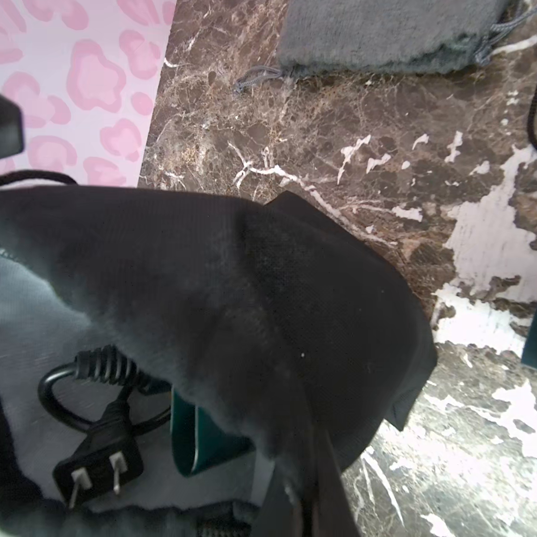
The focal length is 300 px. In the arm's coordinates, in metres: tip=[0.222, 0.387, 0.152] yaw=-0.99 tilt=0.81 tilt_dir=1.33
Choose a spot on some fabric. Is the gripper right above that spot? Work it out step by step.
Fabric: pixel (374, 36)
Where the gripper would land: (417, 368)
Error right in the image: about -0.025 m
Error up in the image: about 0.234 m
Image right, in the arm's axes = (cos(yaw), sin(yaw)) = (cos(-0.99), sin(-0.99)) = (0.549, -0.836)
Image up, in the arm's axes = (-sin(yaw), cos(yaw)) = (0.836, 0.549)
Move = error right * image right + error up * image up = -0.025 * (0.549, -0.836) + 0.234 * (0.836, 0.549) = (0.182, 0.149) m
Goal = tip + move = (0.222, 0.387) + (0.182, 0.149) = (0.404, 0.536) m
Distance to move = sqrt(0.182^2 + 0.149^2) = 0.235 m
Lined up (within 0.02 m)? 0.235 >= 0.02, so no
